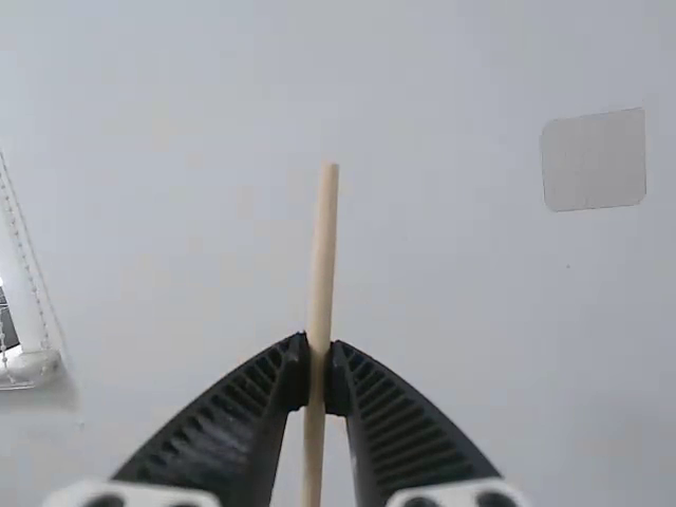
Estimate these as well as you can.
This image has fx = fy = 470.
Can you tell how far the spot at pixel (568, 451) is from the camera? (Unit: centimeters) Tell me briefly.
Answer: Estimated at 35.6 cm.
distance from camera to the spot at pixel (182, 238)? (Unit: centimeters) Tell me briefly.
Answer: Roughly 43.5 cm.
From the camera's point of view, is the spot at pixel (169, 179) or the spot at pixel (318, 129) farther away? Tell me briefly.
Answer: I think the spot at pixel (169, 179).
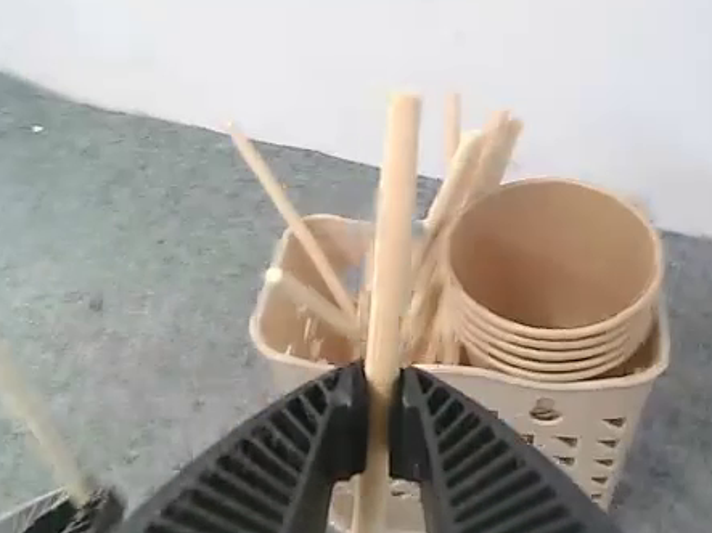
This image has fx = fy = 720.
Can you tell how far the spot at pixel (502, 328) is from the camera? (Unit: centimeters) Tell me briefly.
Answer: Estimated at 25.3 cm.
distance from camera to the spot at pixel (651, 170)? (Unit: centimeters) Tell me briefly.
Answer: Roughly 48.2 cm.
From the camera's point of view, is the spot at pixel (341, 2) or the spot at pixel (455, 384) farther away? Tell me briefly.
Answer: I think the spot at pixel (341, 2).
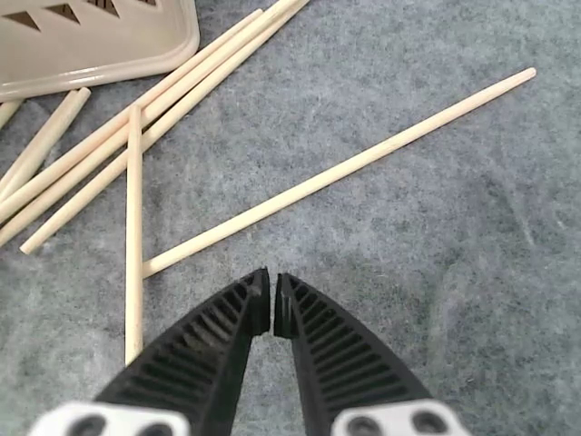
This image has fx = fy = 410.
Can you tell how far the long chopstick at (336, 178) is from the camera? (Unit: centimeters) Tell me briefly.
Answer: Estimated at 17.0 cm.
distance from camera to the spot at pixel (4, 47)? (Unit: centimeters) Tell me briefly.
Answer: Roughly 16.9 cm.
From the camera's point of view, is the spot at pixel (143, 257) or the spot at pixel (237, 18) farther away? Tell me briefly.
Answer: I think the spot at pixel (237, 18).
